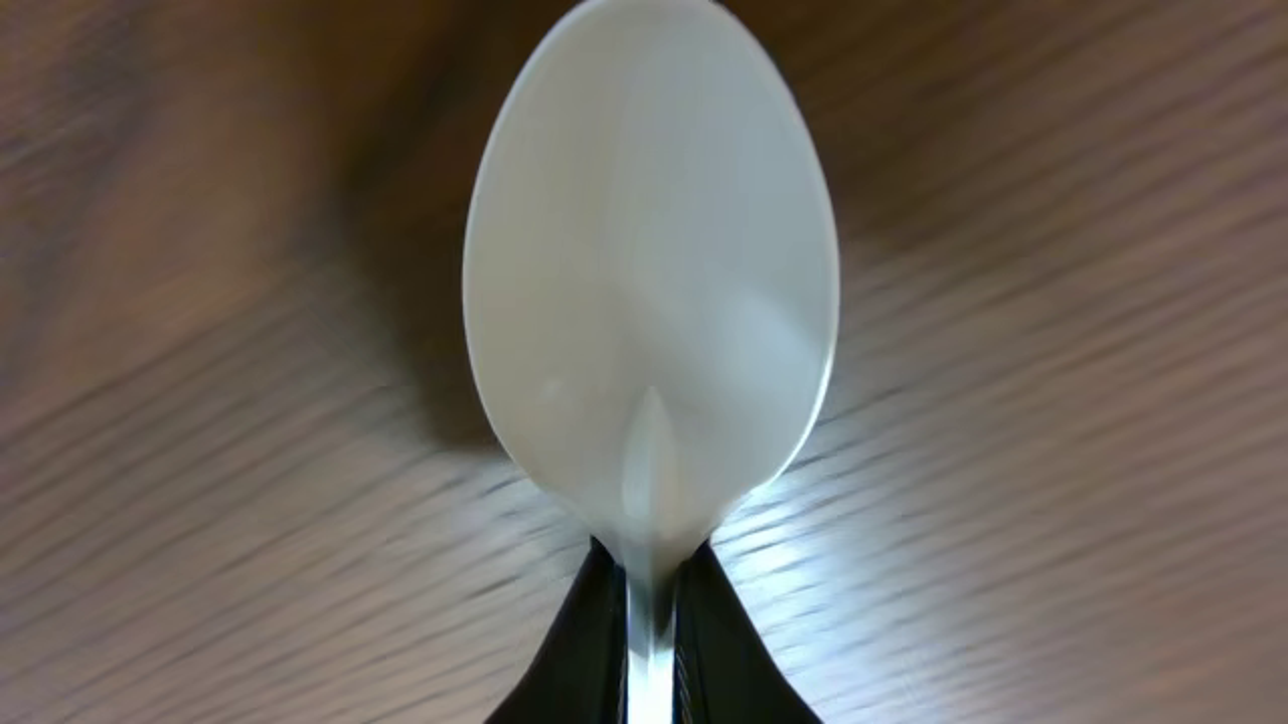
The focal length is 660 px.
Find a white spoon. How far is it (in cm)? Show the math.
Position in the image: (651, 282)
Edge pixels: (471, 360), (830, 360)
Span in pixels = 830 - 471 = 359 px
Real span ~ 4.0 cm
Distance from the camera = focal length * real span / span in pixels = 660 * 4.0 / 359 = 7.4 cm
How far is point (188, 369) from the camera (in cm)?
8.0
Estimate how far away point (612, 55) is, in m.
0.060
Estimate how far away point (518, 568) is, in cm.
9.5
